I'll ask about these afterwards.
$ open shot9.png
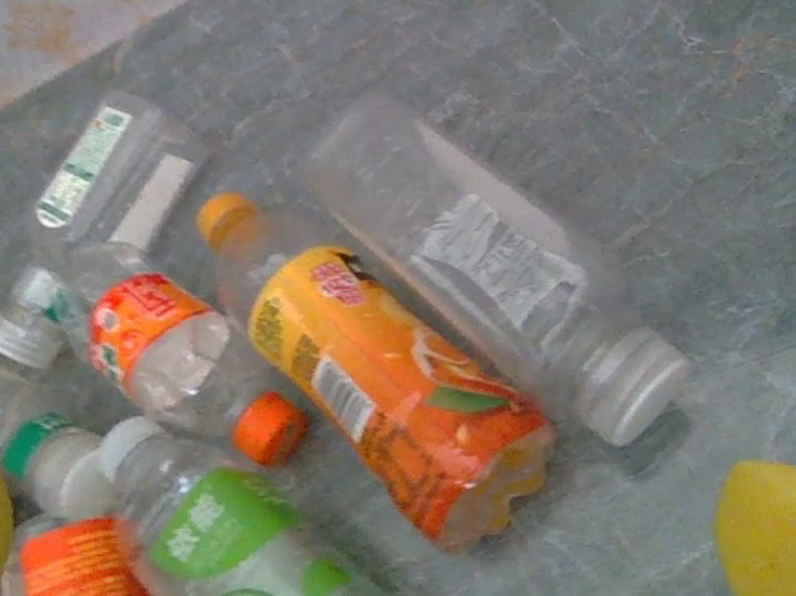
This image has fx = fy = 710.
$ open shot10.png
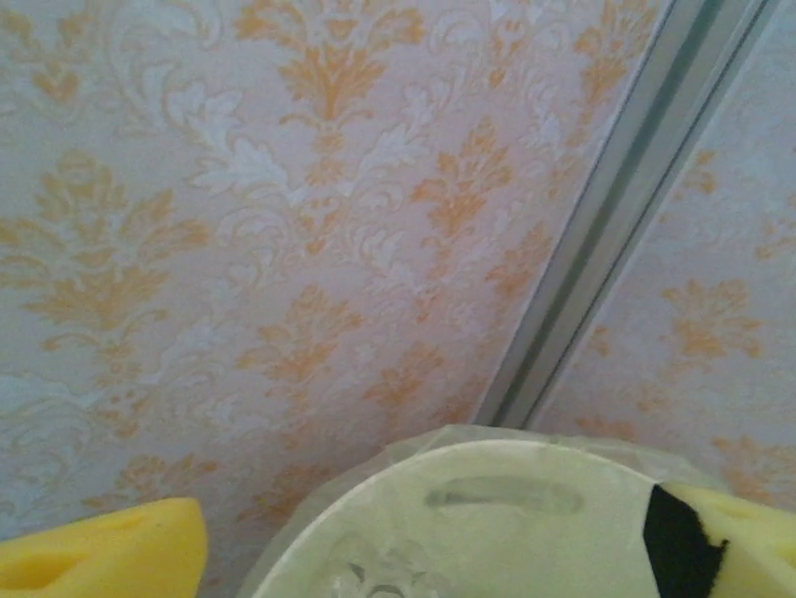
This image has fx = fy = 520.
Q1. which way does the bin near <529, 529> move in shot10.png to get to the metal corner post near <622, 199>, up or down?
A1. up

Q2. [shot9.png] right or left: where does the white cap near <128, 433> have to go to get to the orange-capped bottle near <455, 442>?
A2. right

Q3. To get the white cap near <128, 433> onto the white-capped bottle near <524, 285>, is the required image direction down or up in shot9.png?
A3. up

